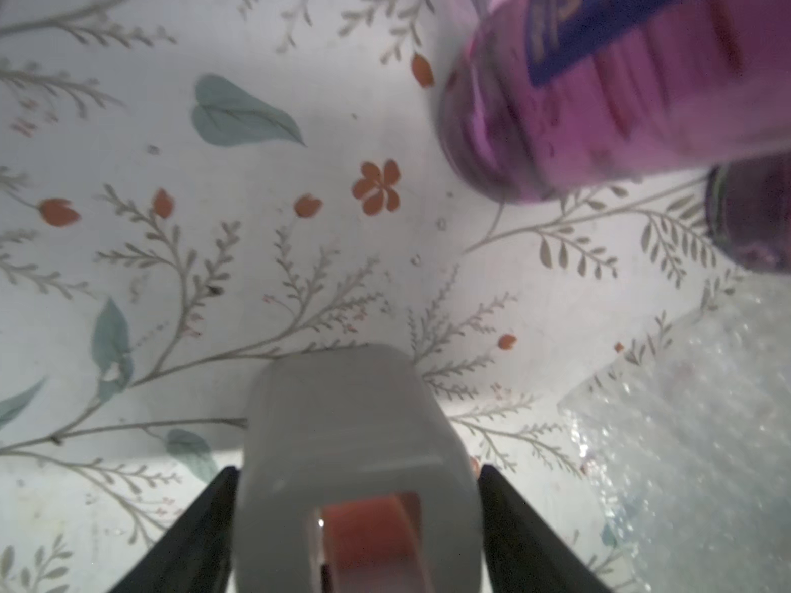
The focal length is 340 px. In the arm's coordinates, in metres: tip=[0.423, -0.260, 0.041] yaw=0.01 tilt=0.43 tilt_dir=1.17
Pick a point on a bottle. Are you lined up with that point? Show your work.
Bottle: at (603, 83)
Going straight down, the gripper lands at: (345, 442)
Error right in the image ≈ 0.035 m
Error up in the image ≈ 0.086 m
Image right, in the arm's axes = (cos(yaw), sin(yaw)) = (cos(0.01), sin(0.01)) = (1.000, 0.010)
Image up, in the arm's axes = (-sin(yaw), cos(yaw)) = (-0.010, 1.000)
Move = error right · image right + error up · image up = 0.035 · (1.000, 0.010) + 0.086 · (-0.010, 1.000) = (0.034, 0.086) m
Target = tip + move = (0.423, -0.260) + (0.034, 0.086) = (0.457, -0.174) m
Length of the move = √(0.034² + 0.086²) = 0.092 m
Lined up (within 0.02 m)? 0.092 ≥ 0.02, so no
